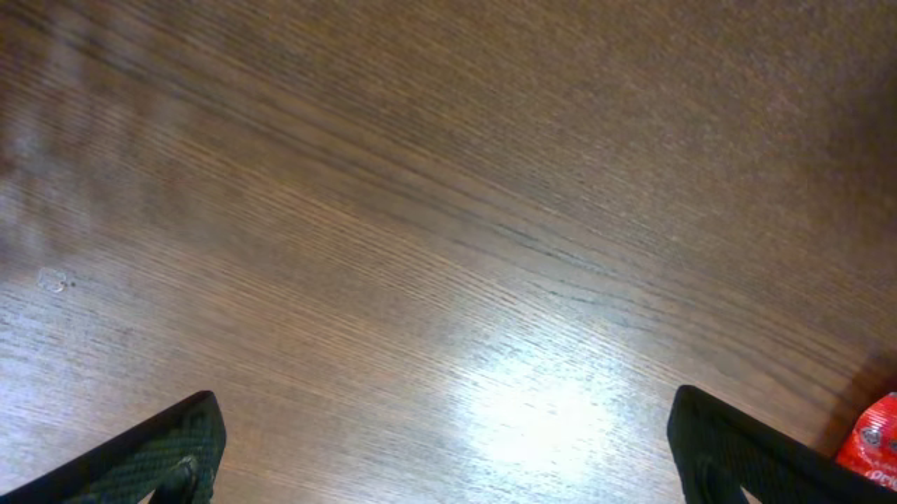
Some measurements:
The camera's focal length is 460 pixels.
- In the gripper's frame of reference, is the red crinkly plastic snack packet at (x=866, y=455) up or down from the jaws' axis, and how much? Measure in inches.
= 5.4 down
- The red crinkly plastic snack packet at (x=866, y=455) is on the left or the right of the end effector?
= right
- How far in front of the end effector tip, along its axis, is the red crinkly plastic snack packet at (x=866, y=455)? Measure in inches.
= 4.1
